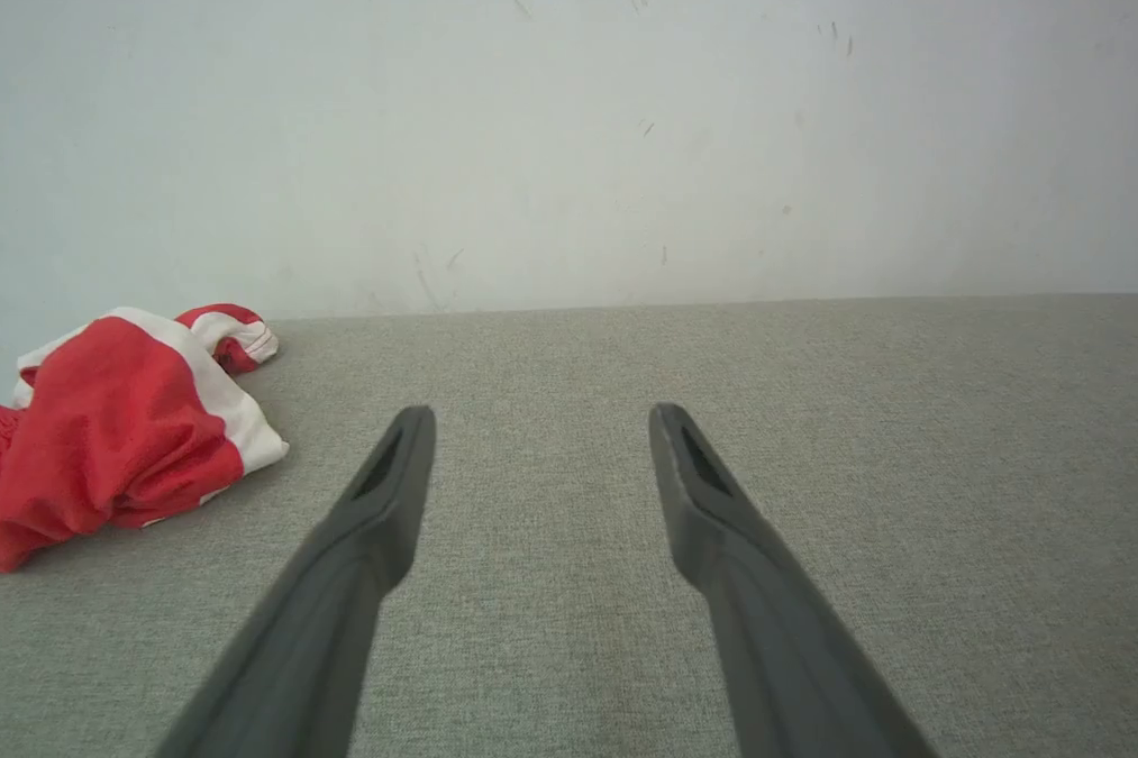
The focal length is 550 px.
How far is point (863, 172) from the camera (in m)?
0.568
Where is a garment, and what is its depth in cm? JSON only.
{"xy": [129, 435], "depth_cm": 25.5}
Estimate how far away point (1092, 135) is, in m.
0.551
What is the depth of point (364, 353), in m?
0.420
